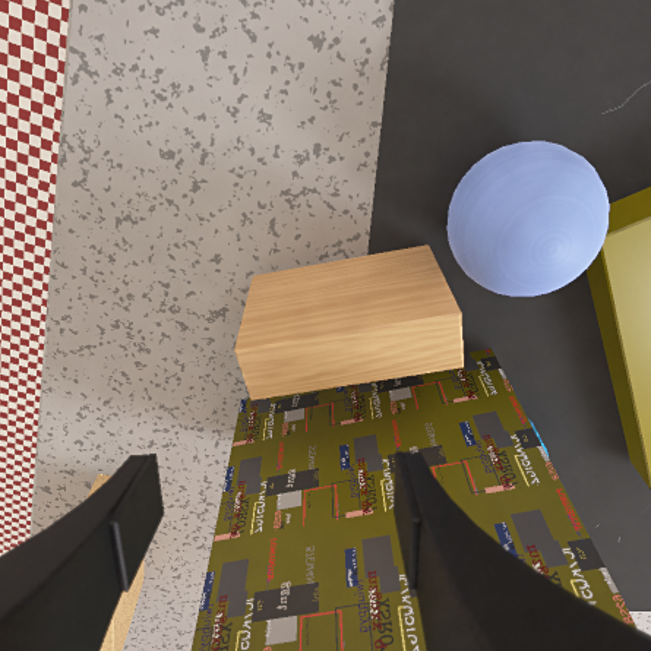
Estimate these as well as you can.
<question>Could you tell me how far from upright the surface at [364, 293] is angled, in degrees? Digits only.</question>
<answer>0</answer>
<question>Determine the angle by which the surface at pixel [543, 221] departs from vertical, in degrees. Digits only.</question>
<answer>68</answer>
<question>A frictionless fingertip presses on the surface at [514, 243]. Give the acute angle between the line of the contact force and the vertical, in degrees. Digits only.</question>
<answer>24</answer>
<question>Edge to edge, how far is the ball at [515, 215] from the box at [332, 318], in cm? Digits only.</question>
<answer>0.7</answer>
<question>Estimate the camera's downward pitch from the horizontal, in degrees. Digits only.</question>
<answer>60</answer>
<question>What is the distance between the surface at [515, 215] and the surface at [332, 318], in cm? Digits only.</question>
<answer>7.1</answer>
